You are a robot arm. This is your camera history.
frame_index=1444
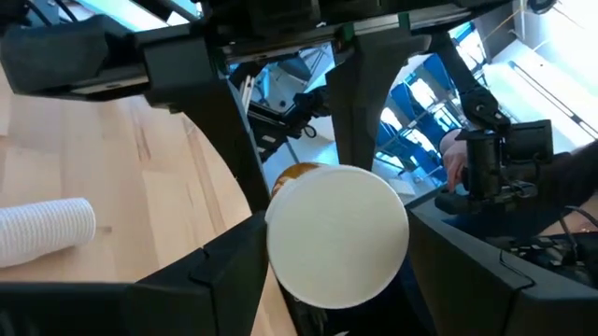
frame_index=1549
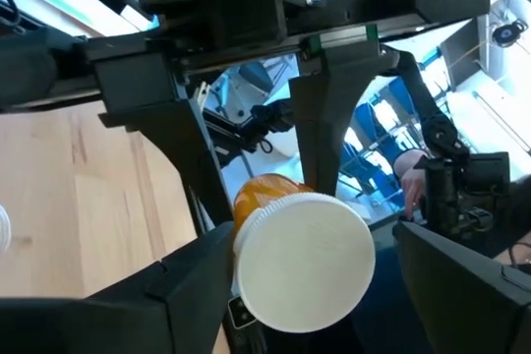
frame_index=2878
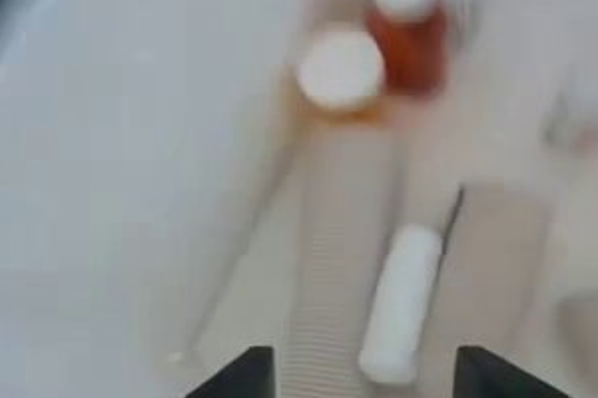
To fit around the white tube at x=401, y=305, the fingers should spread 0.03 m.
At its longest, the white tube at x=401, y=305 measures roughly 0.09 m.
